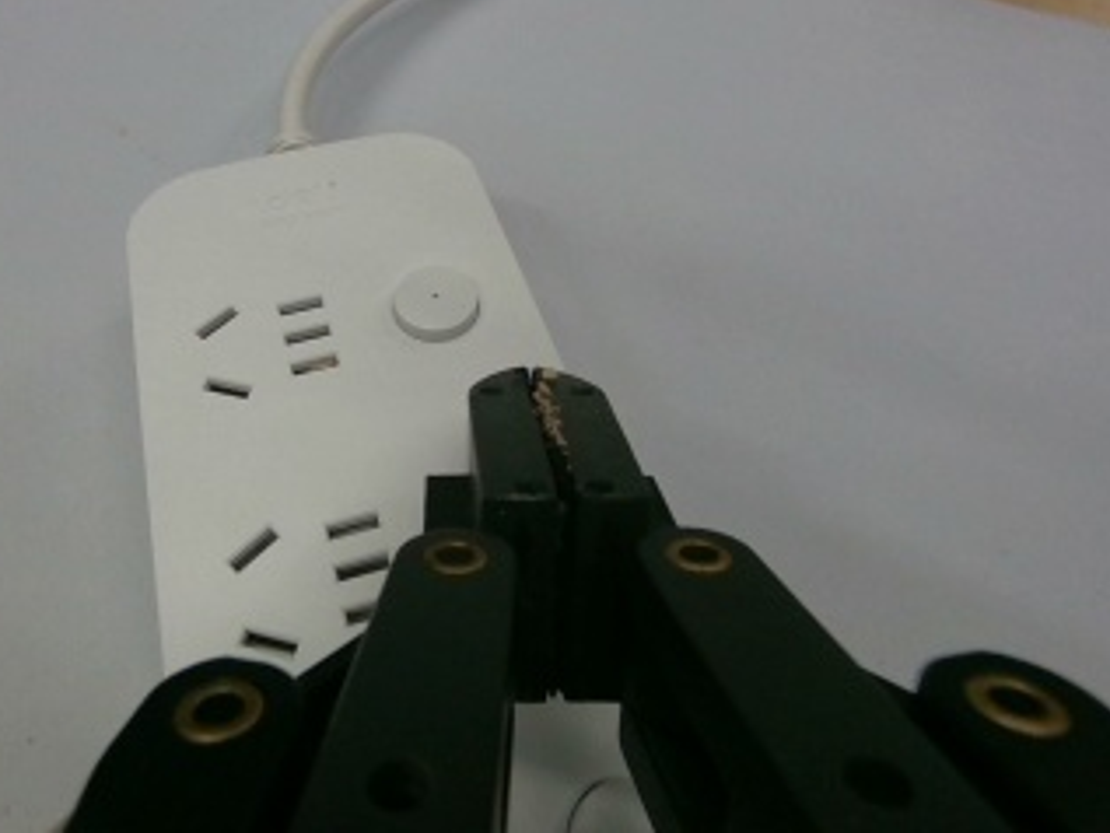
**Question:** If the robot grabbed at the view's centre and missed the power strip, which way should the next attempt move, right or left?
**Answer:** left

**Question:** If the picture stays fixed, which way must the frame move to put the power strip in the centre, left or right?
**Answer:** left

